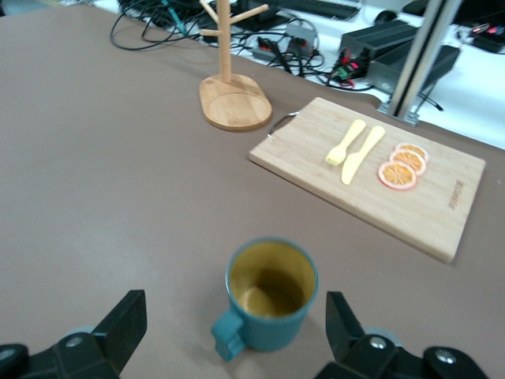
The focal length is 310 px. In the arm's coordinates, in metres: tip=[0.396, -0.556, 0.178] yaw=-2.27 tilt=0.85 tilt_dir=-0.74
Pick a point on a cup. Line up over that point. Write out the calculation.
Cup: at (272, 294)
Going straight down, the gripper lands: below the picture
Gap right in the picture ≈ 0.037 m
Gap up in the picture ≈ 0.091 m
Picture right, in the arm's axes = (cos(yaw), sin(yaw)) = (cos(-2.27), sin(-2.27)) = (-0.644, -0.765)
Picture up, in the arm's axes = (-sin(yaw), cos(yaw)) = (0.765, -0.644)
Move = gap right × picture right + gap up × picture up = 0.037 × (-0.644, -0.765) + 0.091 × (0.765, -0.644) = (0.046, -0.087) m
Target = tip + move = (0.396, -0.556) + (0.046, -0.087) = (0.442, -0.643) m
Distance to move = √(0.046² + (-0.087)²) = 0.098 m
Lined up before moving (within 0.02 m)? 0.098 ≥ 0.02, so no
